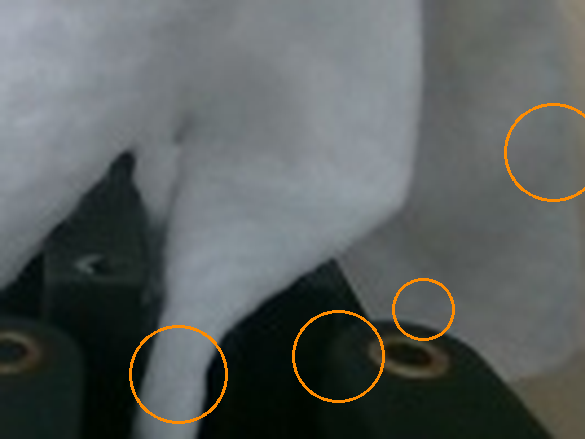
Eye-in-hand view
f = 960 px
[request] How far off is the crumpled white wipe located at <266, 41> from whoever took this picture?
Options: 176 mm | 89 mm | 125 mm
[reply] 89 mm
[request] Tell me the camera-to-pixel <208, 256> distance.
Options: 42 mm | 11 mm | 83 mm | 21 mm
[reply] 83 mm
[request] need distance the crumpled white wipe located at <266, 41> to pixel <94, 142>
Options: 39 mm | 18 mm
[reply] 18 mm
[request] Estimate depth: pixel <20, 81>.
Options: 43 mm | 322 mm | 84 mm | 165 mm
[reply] 84 mm
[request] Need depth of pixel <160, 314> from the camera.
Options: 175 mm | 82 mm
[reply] 82 mm
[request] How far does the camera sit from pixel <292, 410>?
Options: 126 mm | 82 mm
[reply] 82 mm
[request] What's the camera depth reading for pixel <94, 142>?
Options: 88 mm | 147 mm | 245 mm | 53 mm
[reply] 88 mm
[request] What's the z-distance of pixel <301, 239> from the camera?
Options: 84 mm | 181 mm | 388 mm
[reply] 84 mm
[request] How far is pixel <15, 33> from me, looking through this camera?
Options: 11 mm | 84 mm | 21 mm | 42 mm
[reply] 84 mm
